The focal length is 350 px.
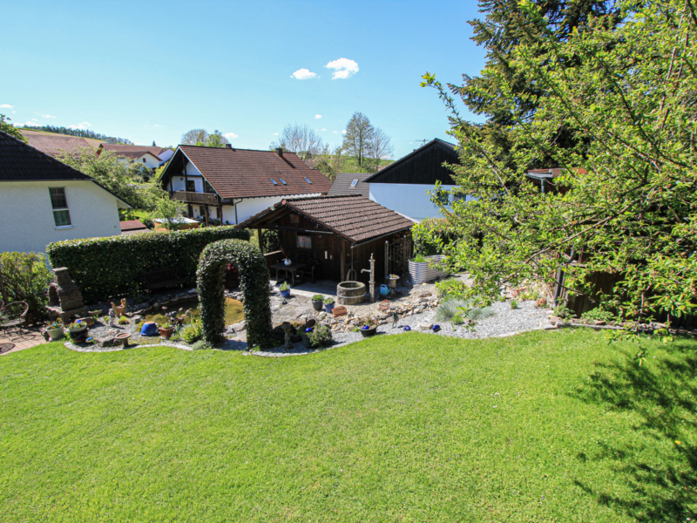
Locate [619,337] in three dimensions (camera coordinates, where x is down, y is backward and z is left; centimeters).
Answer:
(75, -336, -266)

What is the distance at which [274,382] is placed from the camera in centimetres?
723

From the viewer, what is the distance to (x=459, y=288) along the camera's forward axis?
4.35m

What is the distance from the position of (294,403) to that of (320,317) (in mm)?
4921

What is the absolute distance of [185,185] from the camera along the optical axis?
3156 centimetres

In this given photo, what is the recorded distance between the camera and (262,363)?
8.11 m

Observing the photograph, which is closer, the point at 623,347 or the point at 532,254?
the point at 532,254

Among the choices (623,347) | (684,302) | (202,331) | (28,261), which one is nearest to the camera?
(684,302)

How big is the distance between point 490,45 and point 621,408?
14.1 m

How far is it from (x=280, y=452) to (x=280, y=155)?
34.7 metres

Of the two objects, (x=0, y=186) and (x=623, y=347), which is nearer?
(x=623, y=347)

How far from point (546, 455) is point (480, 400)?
1315mm

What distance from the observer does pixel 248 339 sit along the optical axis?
358 inches

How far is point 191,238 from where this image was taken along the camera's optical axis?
581 inches

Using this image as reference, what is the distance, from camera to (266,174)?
105 feet

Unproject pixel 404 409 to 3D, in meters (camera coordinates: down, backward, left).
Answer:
(2.52, -5.92, -0.97)

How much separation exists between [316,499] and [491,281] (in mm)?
3476

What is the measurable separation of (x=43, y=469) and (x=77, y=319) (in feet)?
22.4

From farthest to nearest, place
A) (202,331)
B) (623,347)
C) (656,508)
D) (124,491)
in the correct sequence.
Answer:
(202,331)
(623,347)
(124,491)
(656,508)

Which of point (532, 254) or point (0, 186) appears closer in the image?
point (532, 254)

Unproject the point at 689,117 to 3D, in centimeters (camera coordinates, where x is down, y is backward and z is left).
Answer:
(-175, -413, -414)

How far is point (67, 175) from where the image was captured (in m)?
15.5

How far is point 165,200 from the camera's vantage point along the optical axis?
25775mm
